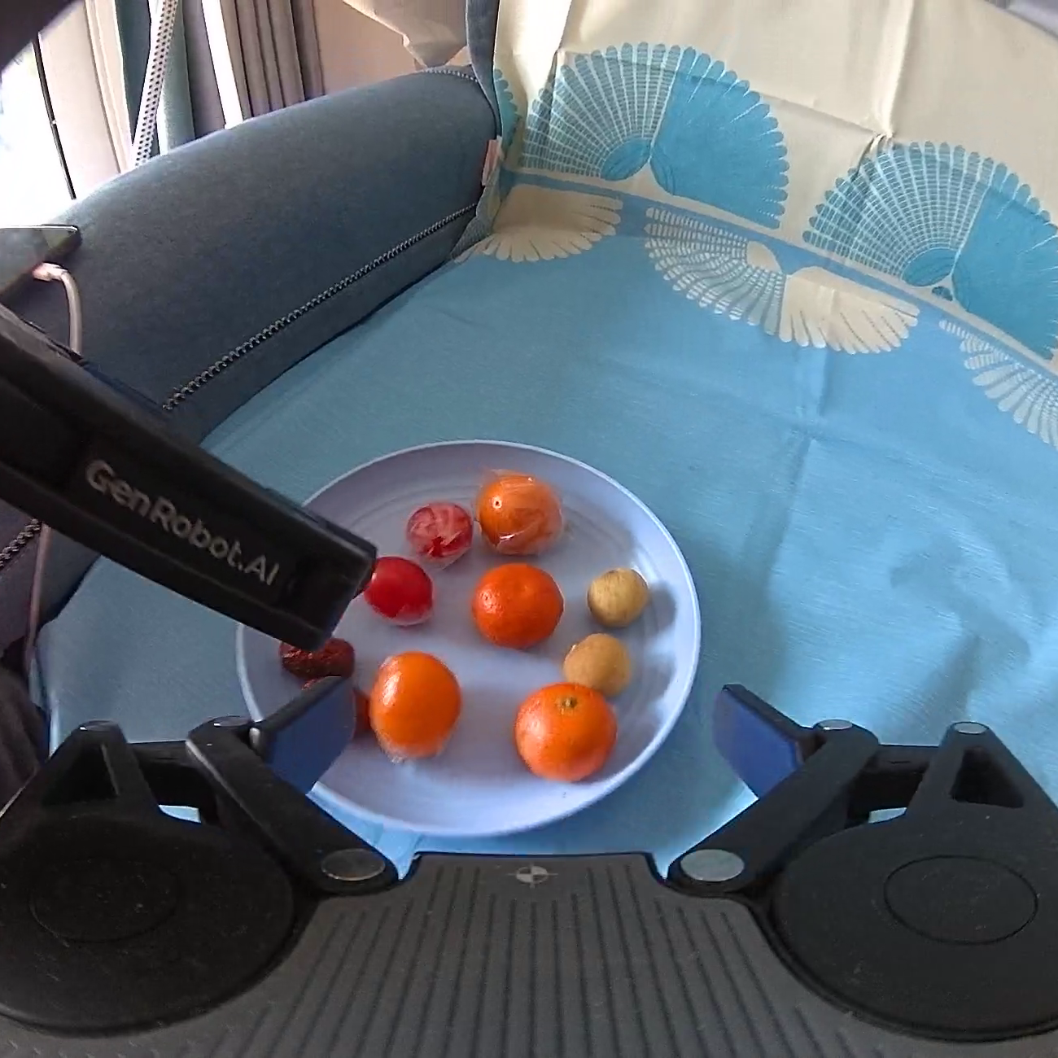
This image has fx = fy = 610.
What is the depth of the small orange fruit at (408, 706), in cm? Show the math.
Actual span ≈ 3.5 cm
Endpoints: (369, 706), (461, 706)
Apparent span = 461 − 369 = 92 px
Depth = focal length × actual span / apparent span = 610 × 3.5 / 92 = 23.2 cm
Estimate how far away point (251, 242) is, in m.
0.336
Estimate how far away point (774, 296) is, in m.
0.474
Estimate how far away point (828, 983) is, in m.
0.037
